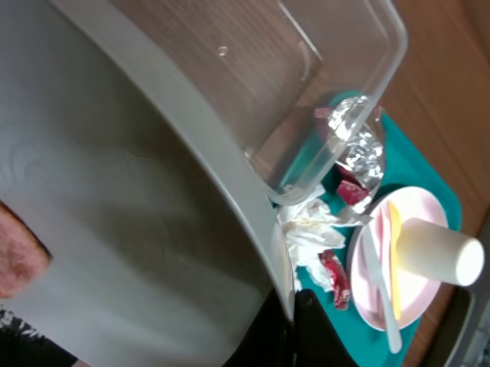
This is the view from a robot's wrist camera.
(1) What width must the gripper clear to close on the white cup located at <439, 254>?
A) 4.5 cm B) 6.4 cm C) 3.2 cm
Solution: B
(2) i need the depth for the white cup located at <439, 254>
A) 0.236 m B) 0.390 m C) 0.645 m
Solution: B
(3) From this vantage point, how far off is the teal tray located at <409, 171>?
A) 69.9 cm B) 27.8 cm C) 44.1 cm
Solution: C
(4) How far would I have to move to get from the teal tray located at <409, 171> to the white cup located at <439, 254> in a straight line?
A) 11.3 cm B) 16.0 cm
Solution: A
